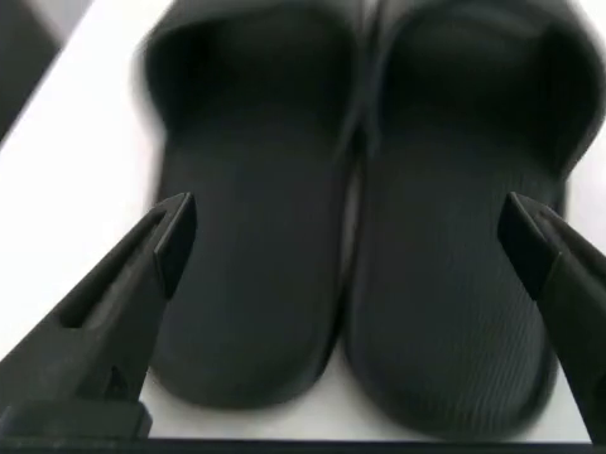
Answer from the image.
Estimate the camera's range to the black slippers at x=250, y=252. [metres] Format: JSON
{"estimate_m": 0.204}
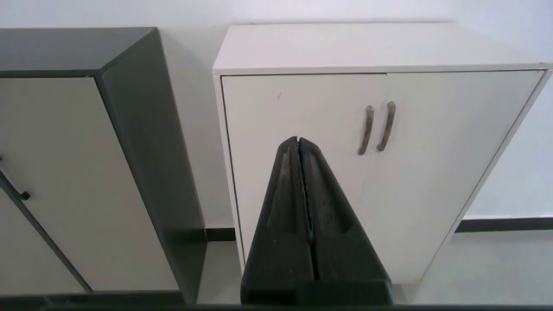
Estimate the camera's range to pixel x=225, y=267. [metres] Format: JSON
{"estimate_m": 0.942}
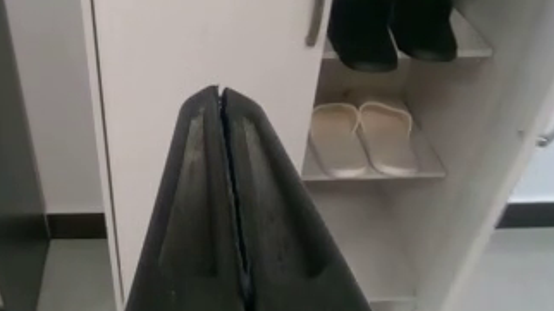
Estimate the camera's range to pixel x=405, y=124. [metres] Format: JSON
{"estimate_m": 0.883}
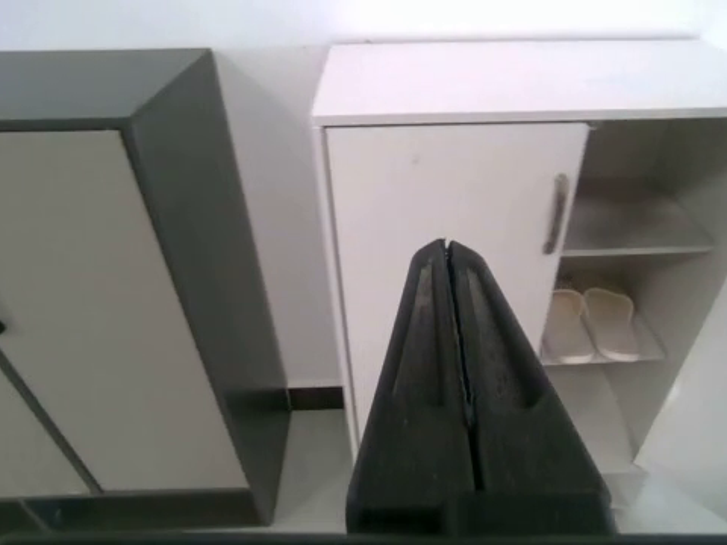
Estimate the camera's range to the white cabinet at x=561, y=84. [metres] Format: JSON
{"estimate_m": 0.490}
